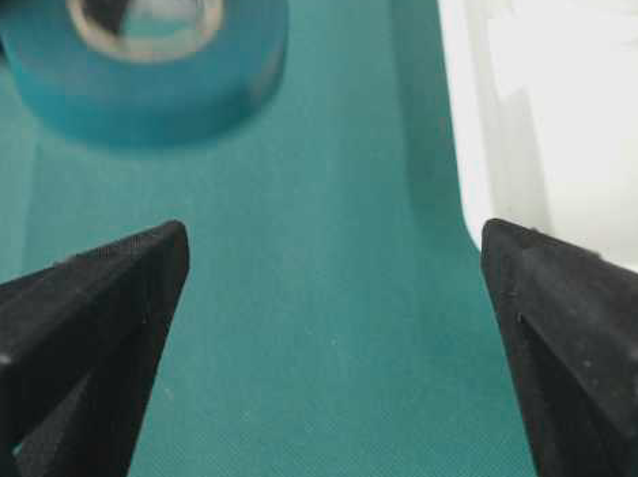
farther of the point at <630, 16> and the point at <504, 465> - the point at <630, 16>
distance from the point at <204, 464> to the point at <504, 465> - 98 mm
camera range to the point at <474, 180> - 299 mm
3D distance between the point at <607, 427> and the point at <465, 136> - 198 mm
